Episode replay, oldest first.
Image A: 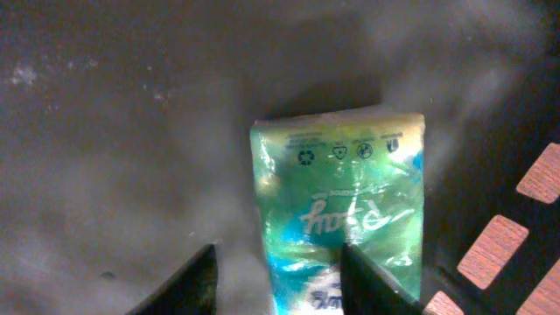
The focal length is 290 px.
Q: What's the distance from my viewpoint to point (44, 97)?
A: about 9.6 centimeters
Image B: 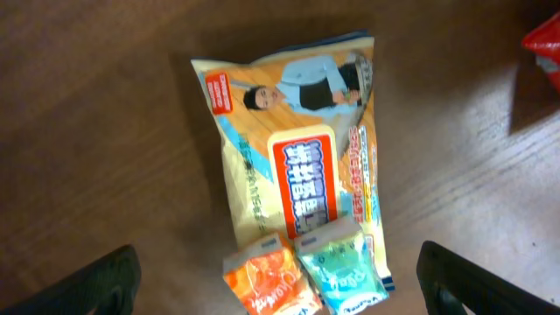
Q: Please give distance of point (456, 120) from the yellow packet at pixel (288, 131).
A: about 16.0 centimeters
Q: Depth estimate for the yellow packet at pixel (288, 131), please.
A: about 20.5 centimeters
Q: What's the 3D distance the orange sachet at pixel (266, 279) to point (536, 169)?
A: about 27.5 centimeters
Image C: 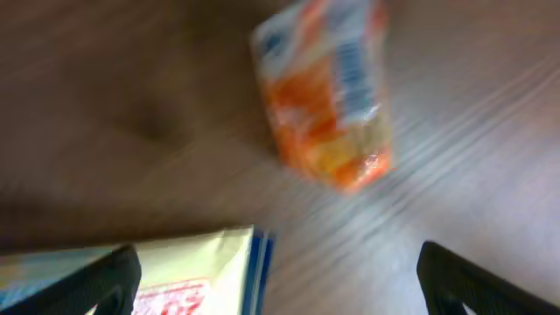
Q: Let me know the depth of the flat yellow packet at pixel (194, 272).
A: about 12.8 centimeters
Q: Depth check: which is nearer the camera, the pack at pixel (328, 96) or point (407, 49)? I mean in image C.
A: the pack at pixel (328, 96)
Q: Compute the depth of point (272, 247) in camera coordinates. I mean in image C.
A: about 16.0 centimeters
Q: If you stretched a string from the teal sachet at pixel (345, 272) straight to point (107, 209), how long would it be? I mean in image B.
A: about 20.3 centimeters
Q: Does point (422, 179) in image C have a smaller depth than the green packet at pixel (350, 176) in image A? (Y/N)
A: N
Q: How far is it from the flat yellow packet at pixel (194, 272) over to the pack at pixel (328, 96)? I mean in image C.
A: about 9.6 centimeters
